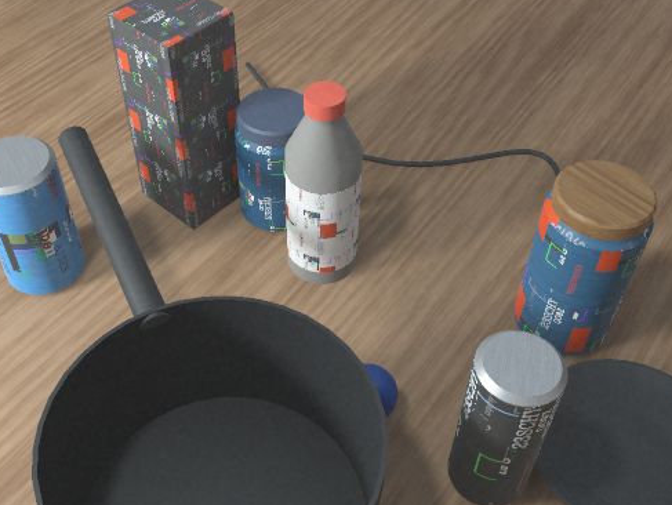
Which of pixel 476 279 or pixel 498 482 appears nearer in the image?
pixel 498 482

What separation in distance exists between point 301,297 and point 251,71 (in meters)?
0.314

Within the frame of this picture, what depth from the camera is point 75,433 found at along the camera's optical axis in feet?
1.700

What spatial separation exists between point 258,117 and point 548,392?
1.052 feet

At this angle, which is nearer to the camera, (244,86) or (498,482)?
(498,482)

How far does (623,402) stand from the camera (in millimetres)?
619

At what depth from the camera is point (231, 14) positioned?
0.627m

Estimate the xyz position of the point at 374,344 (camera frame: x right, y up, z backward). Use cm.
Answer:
(3.0, -7.2, -65.6)

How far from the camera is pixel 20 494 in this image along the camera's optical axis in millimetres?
562

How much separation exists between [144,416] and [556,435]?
29.2 centimetres

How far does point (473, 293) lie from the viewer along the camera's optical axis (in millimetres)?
694

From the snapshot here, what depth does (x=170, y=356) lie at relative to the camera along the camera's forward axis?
564 mm

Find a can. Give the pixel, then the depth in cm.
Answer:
(28, 214), 61.0 cm

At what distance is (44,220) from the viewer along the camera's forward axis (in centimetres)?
62.2

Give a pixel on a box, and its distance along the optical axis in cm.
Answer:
(180,98), 63.1 cm

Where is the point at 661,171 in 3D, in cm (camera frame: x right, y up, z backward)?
(30.5, 7.6, -80.0)

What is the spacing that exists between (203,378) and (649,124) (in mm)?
526

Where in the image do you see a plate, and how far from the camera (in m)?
(640, 454), 0.594 m

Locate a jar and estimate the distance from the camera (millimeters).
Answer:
[584,254], 567 millimeters

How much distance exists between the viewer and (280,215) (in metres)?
0.713
